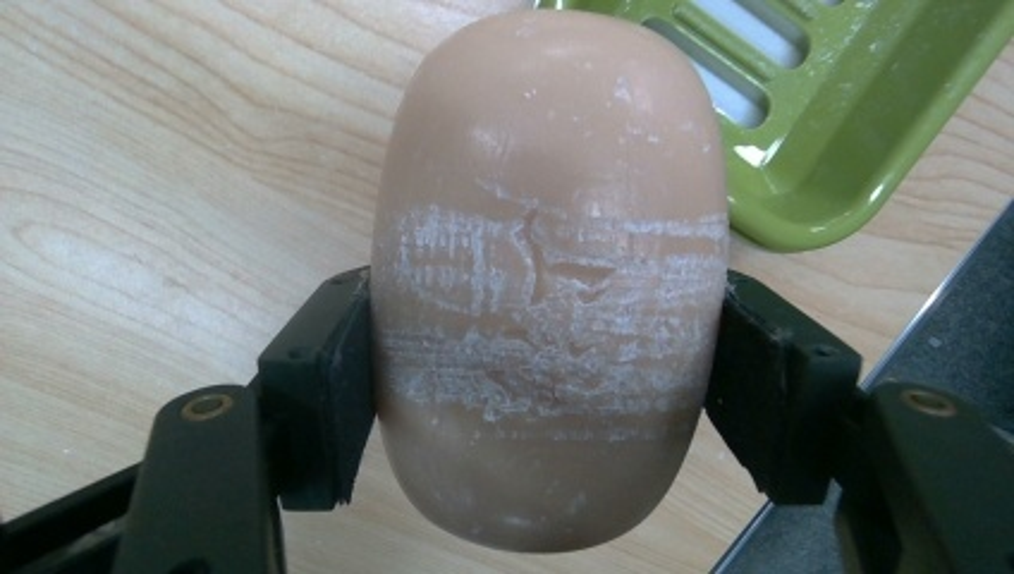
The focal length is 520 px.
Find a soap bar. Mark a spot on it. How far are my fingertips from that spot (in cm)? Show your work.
Where the fingertips would meet: at (547, 317), depth ≈ 11.2 cm
Soap bar: at (551, 276), depth ≈ 7.0 cm
Ahead = object depth − fingertip depth = 7.0 − 11.2 = -4.2 cm
Right of the fingertips ≈ -0.3 cm
Down from the fingertips ≈ -0.8 cm
Total distance = √(ahead² + right² + down²) = √((-4.2)² + (-0.3)² + (-0.8)²) = 4.3 cm
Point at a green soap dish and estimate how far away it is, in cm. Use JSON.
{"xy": [838, 132], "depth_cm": 13.7}
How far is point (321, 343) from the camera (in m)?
0.07
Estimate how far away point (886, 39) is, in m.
0.13
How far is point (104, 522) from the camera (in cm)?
6.1
